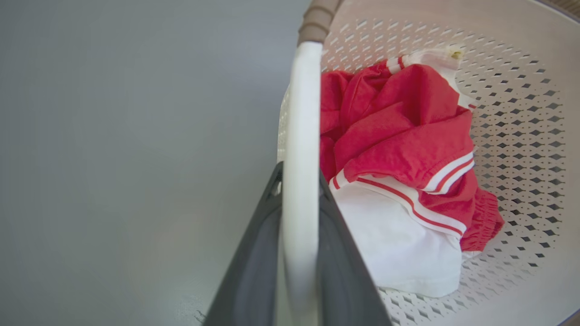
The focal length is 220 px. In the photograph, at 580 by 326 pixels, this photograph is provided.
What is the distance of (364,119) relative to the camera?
17.2cm

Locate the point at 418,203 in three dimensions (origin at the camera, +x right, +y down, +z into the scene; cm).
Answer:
(9.4, 3.5, 16.1)

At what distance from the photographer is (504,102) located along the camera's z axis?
0.680 ft

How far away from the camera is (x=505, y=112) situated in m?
0.209

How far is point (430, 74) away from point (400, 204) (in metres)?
0.100

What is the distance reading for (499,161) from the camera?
220 mm

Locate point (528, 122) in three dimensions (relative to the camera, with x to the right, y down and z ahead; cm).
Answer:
(22.0, -3.1, 19.5)

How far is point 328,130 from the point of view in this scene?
196mm

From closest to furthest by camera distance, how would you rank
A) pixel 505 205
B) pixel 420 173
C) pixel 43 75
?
pixel 420 173 < pixel 505 205 < pixel 43 75

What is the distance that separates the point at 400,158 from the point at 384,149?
0.011m

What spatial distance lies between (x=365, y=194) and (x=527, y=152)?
0.567ft

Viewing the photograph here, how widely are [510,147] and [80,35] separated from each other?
568 millimetres

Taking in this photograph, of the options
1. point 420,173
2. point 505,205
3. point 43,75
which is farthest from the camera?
point 43,75

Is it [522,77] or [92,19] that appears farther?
[92,19]

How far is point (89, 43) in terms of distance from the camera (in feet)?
1.042

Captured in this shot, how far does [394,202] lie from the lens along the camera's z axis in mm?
161

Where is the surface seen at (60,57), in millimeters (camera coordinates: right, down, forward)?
(-341, -146, 312)

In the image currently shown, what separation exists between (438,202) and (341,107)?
107 mm

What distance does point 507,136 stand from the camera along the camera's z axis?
0.211 metres

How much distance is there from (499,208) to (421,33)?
7.58 inches

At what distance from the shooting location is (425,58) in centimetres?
18.8

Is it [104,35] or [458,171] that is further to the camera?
[104,35]
